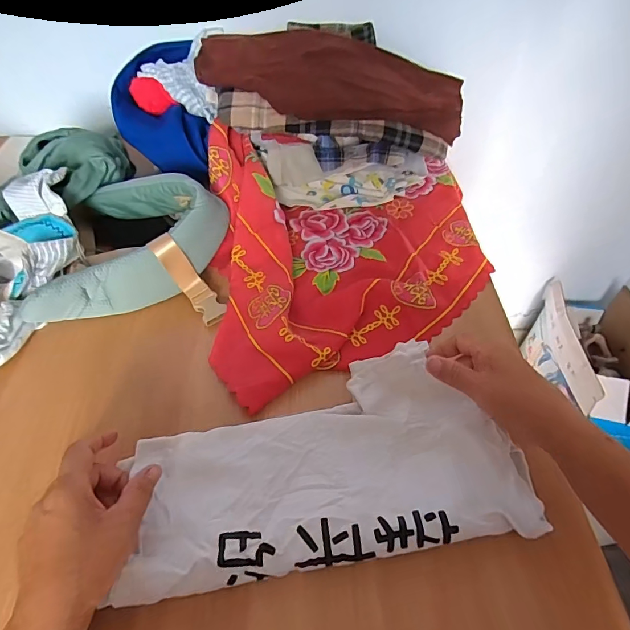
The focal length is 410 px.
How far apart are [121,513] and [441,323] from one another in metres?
0.376

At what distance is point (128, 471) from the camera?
366mm

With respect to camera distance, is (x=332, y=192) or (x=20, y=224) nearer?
(x=20, y=224)

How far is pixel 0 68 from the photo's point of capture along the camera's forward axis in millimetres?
763

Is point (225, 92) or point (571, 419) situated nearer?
point (571, 419)

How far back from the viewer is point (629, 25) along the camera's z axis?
791 mm

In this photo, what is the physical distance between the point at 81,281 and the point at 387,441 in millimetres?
358

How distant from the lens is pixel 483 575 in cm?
33.0

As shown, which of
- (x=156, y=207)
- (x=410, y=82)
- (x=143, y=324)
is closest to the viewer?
(x=143, y=324)

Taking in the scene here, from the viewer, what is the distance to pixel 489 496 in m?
0.341

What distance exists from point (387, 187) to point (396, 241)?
10.9 cm

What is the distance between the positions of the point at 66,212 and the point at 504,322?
0.540m

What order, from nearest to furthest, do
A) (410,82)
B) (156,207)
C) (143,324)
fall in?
(143,324)
(156,207)
(410,82)

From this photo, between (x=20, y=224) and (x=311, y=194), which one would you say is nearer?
(x=20, y=224)

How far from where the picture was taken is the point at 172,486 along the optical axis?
0.354m

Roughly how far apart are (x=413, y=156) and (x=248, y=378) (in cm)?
42.8

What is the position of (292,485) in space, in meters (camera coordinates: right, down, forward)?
(-0.019, 0.144, 0.351)

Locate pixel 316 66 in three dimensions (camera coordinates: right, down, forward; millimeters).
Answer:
(3, -338, 564)

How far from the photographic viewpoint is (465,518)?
33.0 centimetres

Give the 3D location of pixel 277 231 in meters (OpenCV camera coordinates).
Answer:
(-0.051, -0.111, 0.553)

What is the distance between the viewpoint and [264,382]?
0.422m

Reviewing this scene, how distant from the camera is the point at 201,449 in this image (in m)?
0.373

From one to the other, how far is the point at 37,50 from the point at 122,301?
63.6 centimetres
